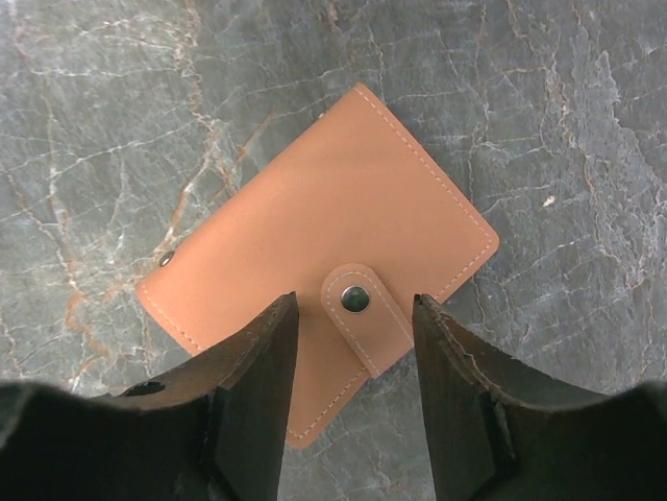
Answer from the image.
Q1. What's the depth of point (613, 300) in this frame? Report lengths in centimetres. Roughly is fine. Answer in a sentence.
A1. The depth is 18 cm.

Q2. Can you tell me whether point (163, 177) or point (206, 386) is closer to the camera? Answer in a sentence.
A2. The nearer one is point (206, 386).

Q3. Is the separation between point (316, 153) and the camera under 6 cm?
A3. no

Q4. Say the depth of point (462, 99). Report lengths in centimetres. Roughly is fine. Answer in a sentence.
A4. I'd estimate 17 cm.

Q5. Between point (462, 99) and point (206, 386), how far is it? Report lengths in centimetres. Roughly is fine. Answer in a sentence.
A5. It's about 14 cm.

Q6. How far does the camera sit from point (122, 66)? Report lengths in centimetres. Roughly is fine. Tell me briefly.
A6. Around 16 cm.

